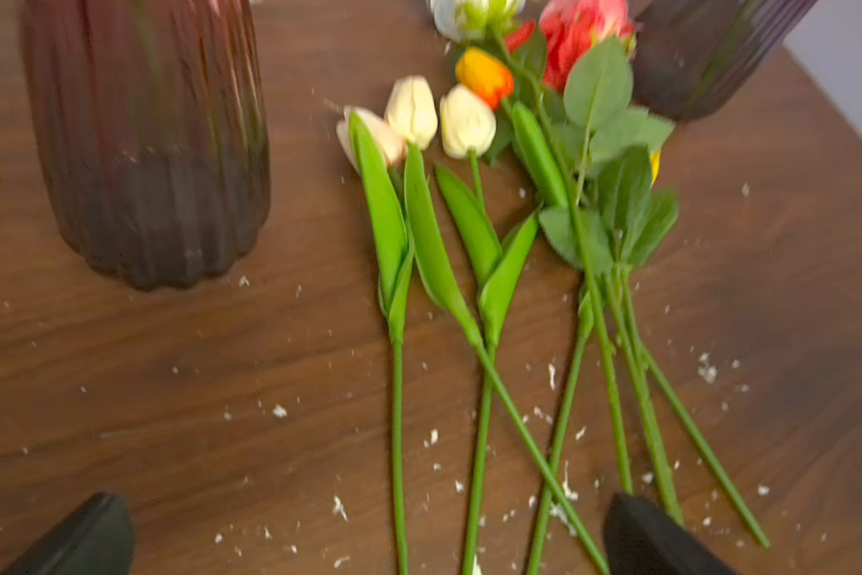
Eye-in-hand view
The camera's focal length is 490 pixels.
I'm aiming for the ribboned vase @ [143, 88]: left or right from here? left
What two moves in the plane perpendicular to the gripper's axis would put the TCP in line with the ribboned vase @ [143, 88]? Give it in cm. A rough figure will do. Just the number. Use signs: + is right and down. [-7, -5]
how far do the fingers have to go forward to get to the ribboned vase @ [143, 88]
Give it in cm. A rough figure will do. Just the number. 9
